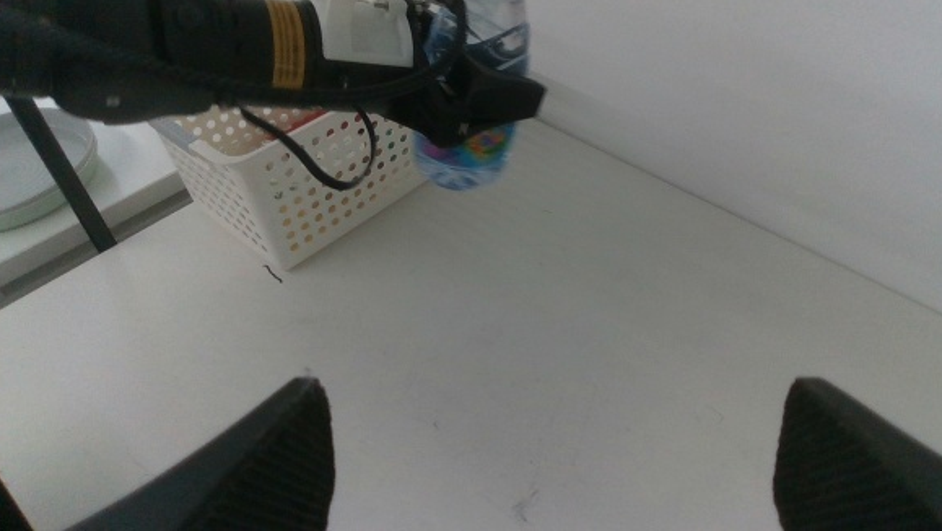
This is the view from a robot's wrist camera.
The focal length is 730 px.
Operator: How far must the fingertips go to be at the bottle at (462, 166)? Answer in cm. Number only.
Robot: 31.8
